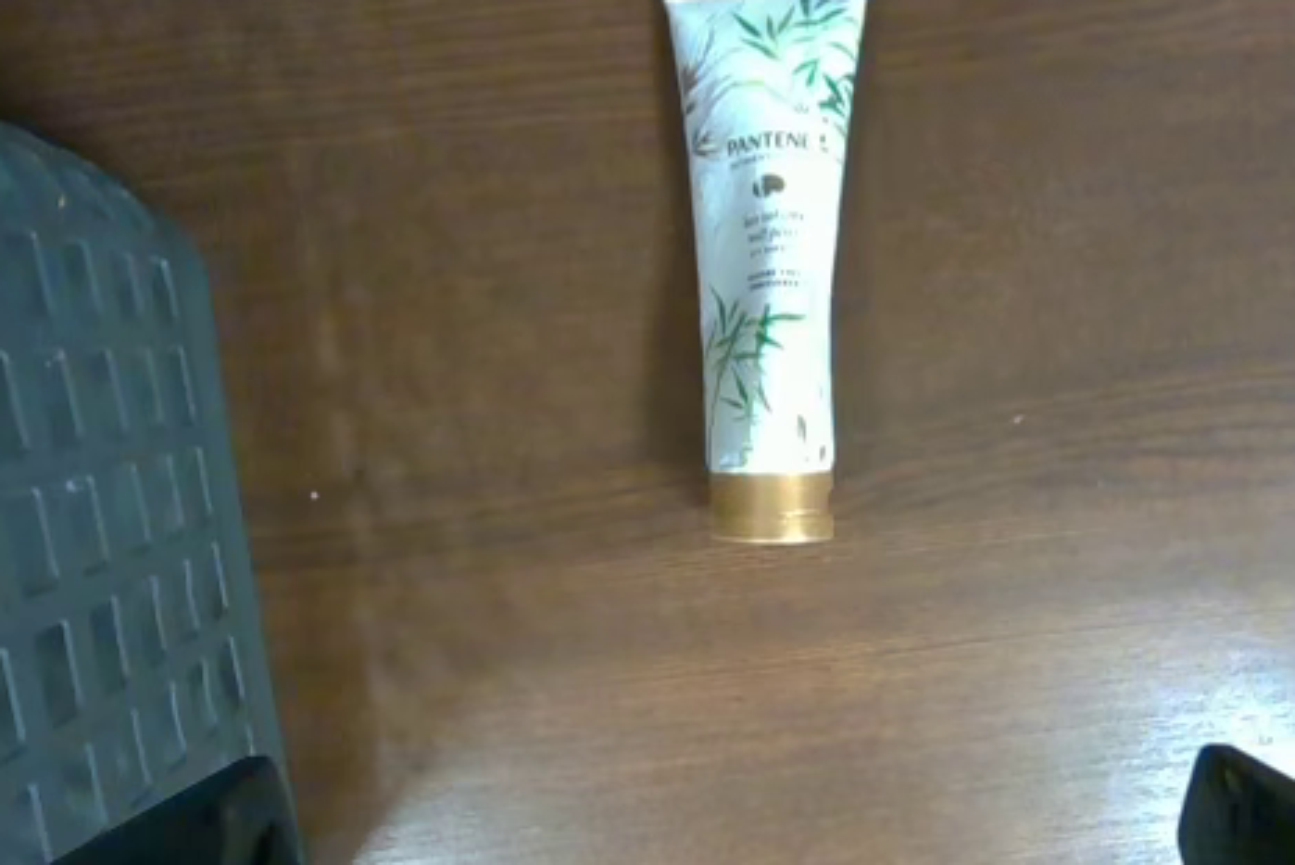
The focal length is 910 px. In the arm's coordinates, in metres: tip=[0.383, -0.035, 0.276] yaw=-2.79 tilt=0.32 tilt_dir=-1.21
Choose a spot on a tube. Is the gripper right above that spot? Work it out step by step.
Tube: pixel (762, 31)
Going straight down, the gripper lands at: (745, 487)
Gap right in the picture ≈ 0.006 m
Gap up in the picture ≈ 0.166 m
Picture right, in the arm's axes = (cos(yaw), sin(yaw)) = (cos(-2.79), sin(-2.79)) = (-0.939, -0.344)
Picture up, in the arm's axes = (-sin(yaw), cos(yaw)) = (0.344, -0.939)
Move = gap right × picture right + gap up × picture up = 0.006 × (-0.939, -0.344) + 0.166 × (0.344, -0.939) = (0.051, -0.158) m
Target = tip + move = (0.383, -0.035) + (0.051, -0.158) = (0.434, -0.193) m
Length of the move = √(0.051² + (-0.158)²) = 0.166 m
Lined up (within 0.02 m)? 0.166 ≥ 0.02, so no
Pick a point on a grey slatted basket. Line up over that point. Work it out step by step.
Grey slatted basket: pixel (59, 652)
Going straight down, the gripper lands at: (745, 487)
Gap right in the picture ≈ -0.186 m
Gap up in the picture ≈ -0.034 m
Picture right, in the arm's axes = (cos(yaw), sin(yaw)) = (cos(-2.79), sin(-2.79)) = (-0.939, -0.344)
Picture up, in the arm's axes = (-sin(yaw), cos(yaw)) = (0.344, -0.939)
Move = gap right × picture right + gap up × picture up = -0.186 × (-0.939, -0.344) + (-0.034) × (0.344, -0.939) = (0.163, 0.096) m
Target = tip + move = (0.383, -0.035) + (0.163, 0.096) = (0.546, 0.061) m
Length of the move = √(0.163² + 0.096²) = 0.189 m
Lined up before the move (within 0.02 m)? 0.189 ≥ 0.02, so no
